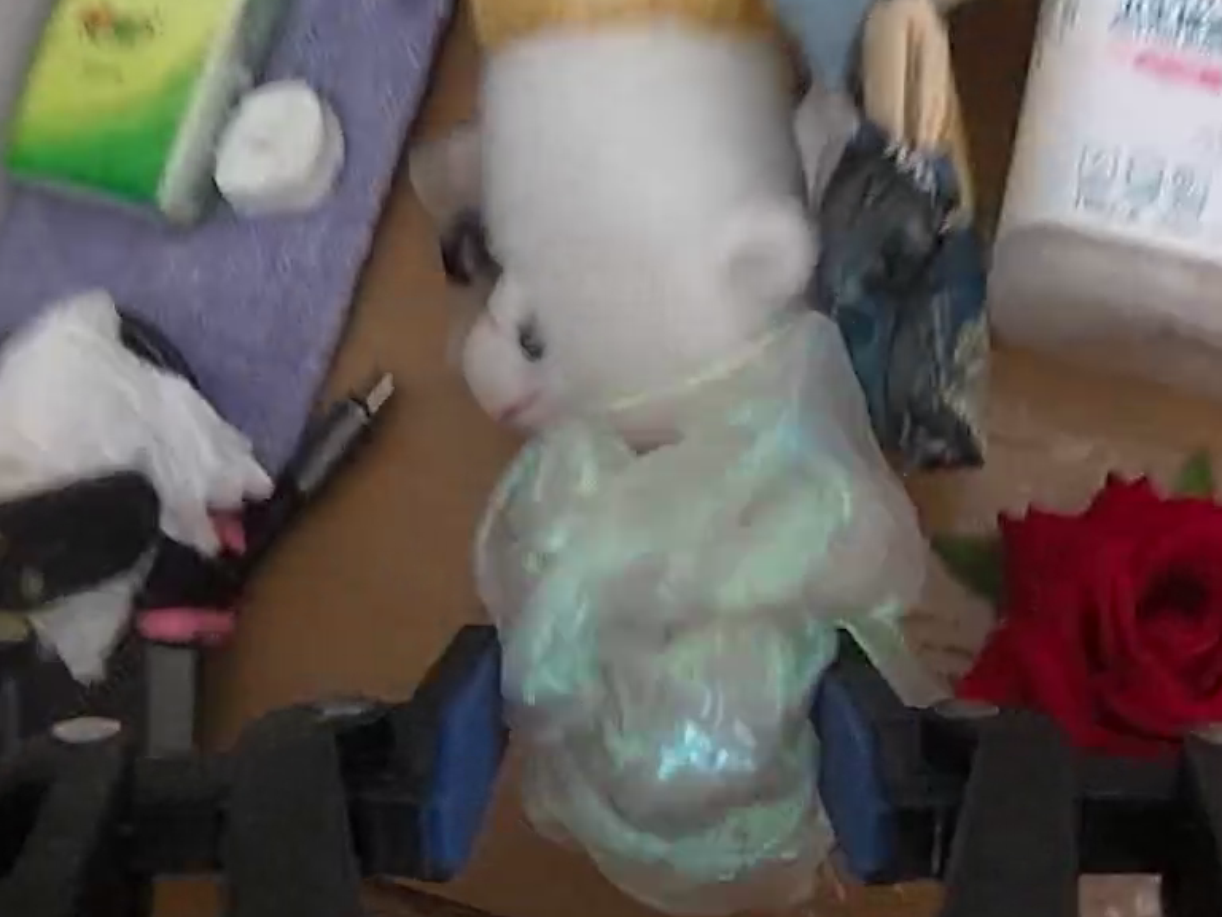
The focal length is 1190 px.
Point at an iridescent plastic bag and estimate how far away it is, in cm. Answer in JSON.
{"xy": [670, 596], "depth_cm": 12.4}
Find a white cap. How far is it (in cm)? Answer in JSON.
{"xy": [282, 144], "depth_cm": 22.3}
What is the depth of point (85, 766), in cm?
7.9
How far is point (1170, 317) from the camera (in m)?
0.160
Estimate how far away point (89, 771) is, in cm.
7.9
